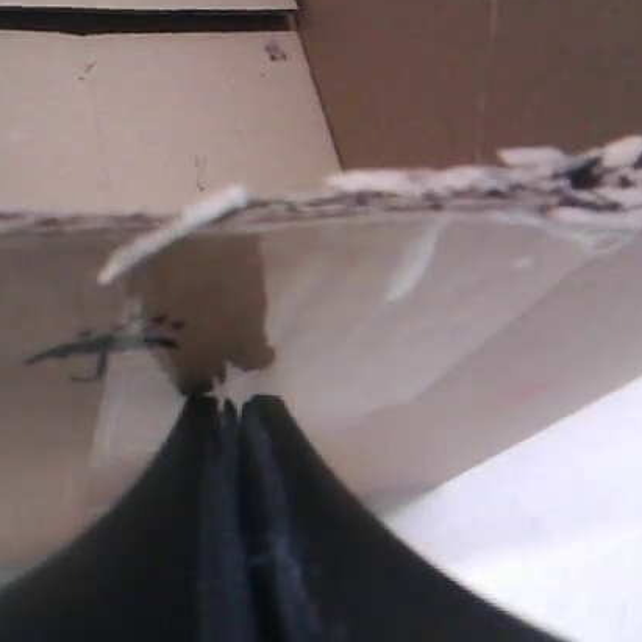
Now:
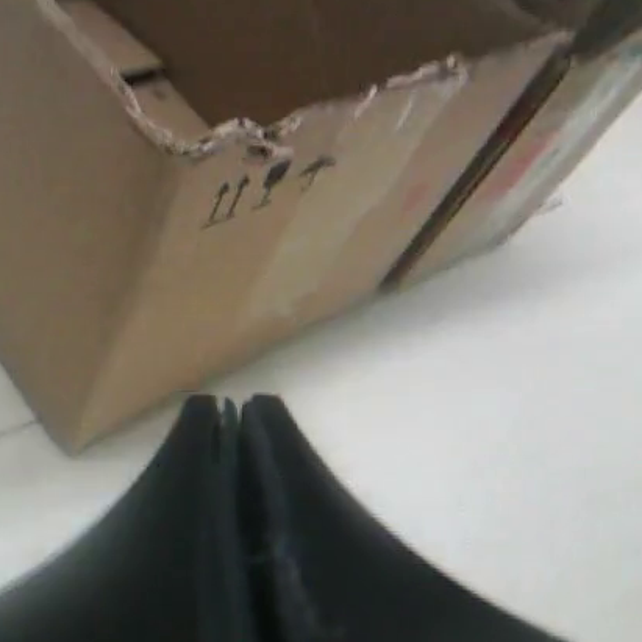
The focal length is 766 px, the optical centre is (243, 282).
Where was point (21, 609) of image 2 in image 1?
on the gripper
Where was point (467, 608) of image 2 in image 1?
on the gripper
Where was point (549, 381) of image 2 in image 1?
out of view
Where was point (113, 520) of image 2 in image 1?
on the gripper
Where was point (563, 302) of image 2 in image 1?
out of view
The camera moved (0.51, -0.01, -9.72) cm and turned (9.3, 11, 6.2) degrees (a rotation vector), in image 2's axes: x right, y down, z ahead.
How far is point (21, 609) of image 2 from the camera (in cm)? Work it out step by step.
Match in image 1: it moves with the camera, so can't triangulate
Depth ≈ 5.9 cm
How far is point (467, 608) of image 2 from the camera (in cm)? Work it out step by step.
Match in image 1: it moves with the camera, so can't triangulate
Depth ≈ 6.4 cm
